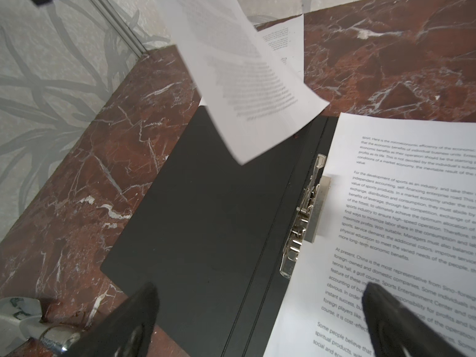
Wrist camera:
Q: After mirroring the image top-to-bottom, on which side of the gripper, left or right, would the metal clip sit?
A: right
Q: Going straight to the folder from the metal clip, does the wrist move toward the image's right or left side?
A: left
Q: In the camera's view, shifting the gripper which way, right or left, would widen the sideways gap to the folder?
A: right
